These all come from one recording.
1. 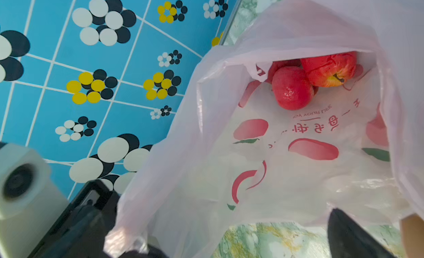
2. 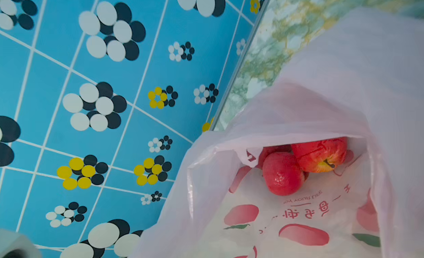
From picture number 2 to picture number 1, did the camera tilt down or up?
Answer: down
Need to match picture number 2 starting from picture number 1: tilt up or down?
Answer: up
